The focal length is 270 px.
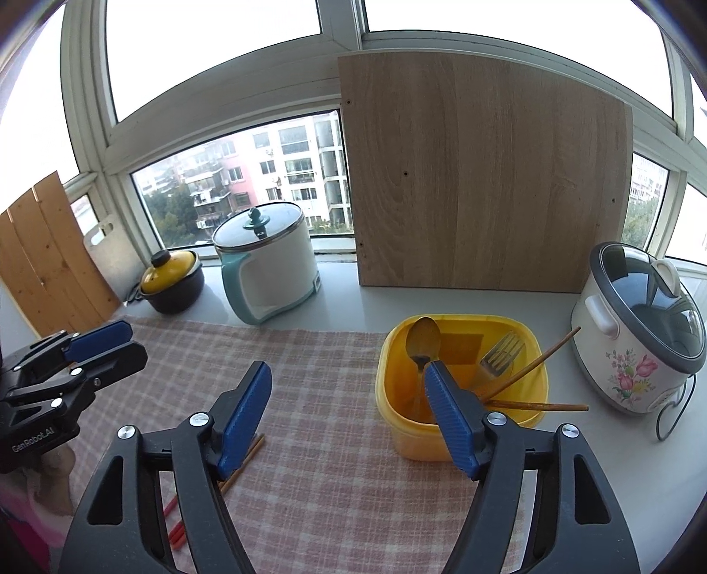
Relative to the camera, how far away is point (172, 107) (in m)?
0.38

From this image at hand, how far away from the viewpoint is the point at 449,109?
31.3 centimetres

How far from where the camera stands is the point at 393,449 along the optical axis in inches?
10.94

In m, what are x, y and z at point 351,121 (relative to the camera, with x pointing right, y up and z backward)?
(0.004, 0.263, -0.356)

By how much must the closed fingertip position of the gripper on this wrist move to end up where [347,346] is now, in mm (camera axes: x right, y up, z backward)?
(-2, -43, -274)

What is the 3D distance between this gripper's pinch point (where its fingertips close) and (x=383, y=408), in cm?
7.9

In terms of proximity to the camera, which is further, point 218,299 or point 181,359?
point 218,299

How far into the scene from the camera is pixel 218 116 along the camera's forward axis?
0.40 m

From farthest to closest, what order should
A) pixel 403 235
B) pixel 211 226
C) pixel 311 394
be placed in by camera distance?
pixel 211 226
pixel 403 235
pixel 311 394

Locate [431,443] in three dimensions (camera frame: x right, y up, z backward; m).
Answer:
(0.069, -0.124, -0.194)

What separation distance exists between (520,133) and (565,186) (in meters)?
0.12

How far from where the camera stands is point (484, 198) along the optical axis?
0.38 meters

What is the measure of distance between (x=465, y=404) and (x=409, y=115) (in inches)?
15.55

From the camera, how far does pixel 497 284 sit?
44.9cm

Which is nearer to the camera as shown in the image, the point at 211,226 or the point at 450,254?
the point at 450,254

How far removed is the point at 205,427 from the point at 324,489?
254 mm

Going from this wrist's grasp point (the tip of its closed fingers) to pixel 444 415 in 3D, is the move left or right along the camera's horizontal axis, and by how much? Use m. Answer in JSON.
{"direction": "right", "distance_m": 0.034}

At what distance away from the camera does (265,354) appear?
1.345 ft

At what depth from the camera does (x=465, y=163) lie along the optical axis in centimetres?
35.3

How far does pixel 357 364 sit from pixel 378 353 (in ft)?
0.12

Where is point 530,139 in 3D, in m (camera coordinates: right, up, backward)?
(0.283, 0.240, -0.302)

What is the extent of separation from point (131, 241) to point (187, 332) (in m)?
0.44

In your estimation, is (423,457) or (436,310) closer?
(423,457)

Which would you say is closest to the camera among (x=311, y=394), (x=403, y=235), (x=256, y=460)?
(x=256, y=460)

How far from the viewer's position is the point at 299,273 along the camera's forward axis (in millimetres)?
457

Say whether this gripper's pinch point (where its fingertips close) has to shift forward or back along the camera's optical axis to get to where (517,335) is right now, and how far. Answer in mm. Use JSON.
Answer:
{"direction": "forward", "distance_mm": 92}

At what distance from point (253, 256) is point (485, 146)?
0.39 meters
